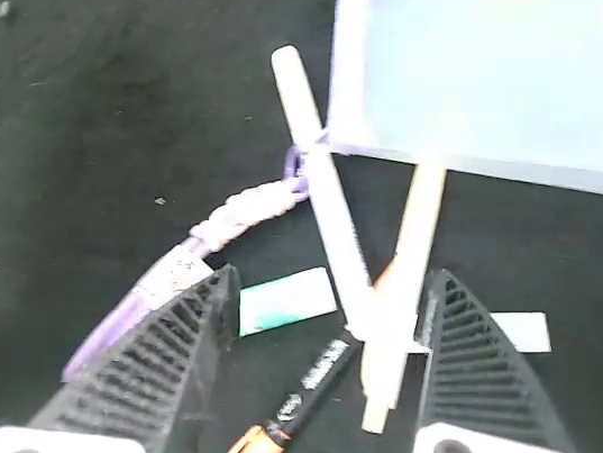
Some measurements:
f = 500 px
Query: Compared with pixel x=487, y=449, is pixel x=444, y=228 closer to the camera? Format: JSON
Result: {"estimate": false}
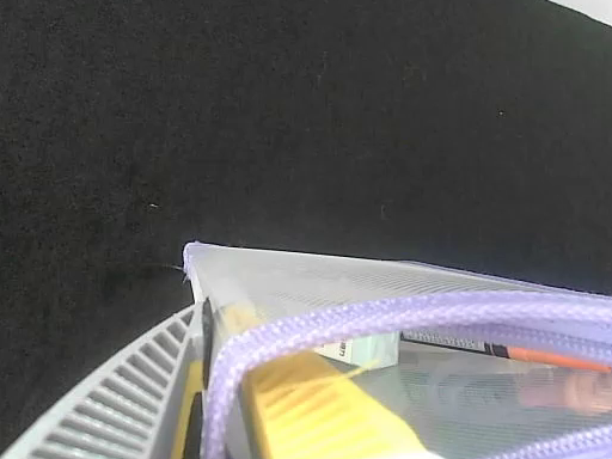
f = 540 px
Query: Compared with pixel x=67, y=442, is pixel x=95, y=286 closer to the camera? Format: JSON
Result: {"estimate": false}
